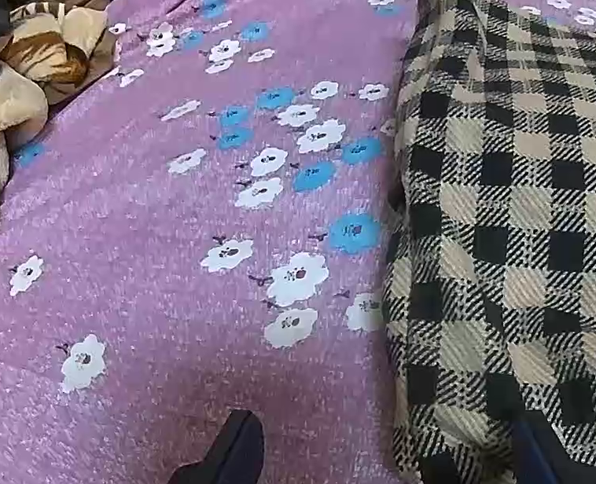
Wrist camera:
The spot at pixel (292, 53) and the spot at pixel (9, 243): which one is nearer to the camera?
The spot at pixel (9, 243)

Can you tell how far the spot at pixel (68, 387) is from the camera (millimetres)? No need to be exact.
178 millimetres

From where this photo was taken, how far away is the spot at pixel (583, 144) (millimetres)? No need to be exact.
151 millimetres

